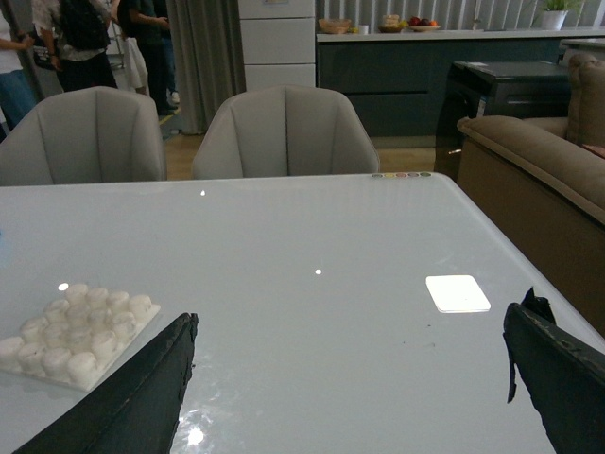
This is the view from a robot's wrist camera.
How far is the point at (200,427) from the point at (95,304)?
[A] 23.4 in
[B] 8.5 in
[C] 5.2 in
[D] 14.1 in

[B]

Find the distance between the point at (107,428) and the camera.
[A] 0.8 in
[B] 2.5 in
[C] 1.4 in
[D] 0.4 in

[B]

If you measured straight from the point at (291,322) to the point at (194,226) with a ruler, what would you get?
[A] 18.4 in
[B] 12.2 in
[C] 27.5 in
[D] 41.3 in

[B]

How much more depth does the point at (352,174) have than the point at (194,226)?
[A] 10.9 in
[B] 2.5 in
[C] 5.2 in
[D] 22.7 in

[A]

